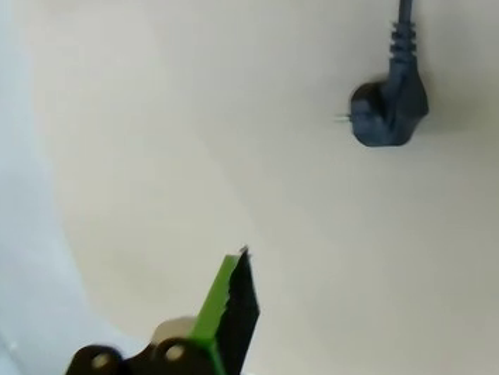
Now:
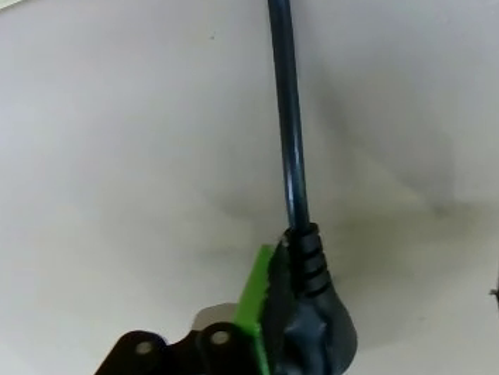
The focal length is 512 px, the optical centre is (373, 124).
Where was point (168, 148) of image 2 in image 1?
out of view
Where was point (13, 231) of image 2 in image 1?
[223, 26]
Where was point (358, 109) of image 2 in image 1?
out of view
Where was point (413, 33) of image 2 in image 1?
out of view
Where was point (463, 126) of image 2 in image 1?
out of view
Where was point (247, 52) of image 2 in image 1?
out of view
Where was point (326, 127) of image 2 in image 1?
out of view
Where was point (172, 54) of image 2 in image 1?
out of view
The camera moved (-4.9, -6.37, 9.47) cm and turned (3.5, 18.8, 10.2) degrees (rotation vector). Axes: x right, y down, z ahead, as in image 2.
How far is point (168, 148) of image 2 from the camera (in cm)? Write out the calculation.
Same point in image 1: out of view, so can't triangulate
Depth ~ 16.7 cm
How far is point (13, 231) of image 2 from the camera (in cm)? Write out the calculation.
Same point in image 1: (223, 26)
Lens distortion: too large to triangulate
Depth ~ 17.6 cm
